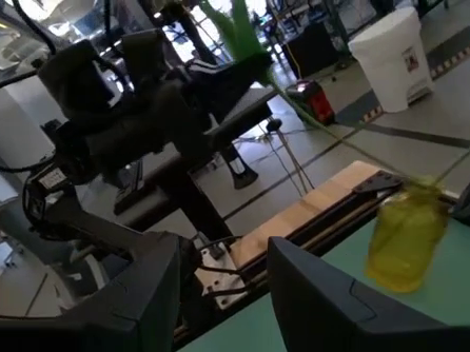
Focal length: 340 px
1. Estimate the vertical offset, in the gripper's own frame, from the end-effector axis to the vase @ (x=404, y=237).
0.118 meters down
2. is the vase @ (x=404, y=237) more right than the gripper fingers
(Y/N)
Y
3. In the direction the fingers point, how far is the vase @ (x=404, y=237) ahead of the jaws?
0.227 meters
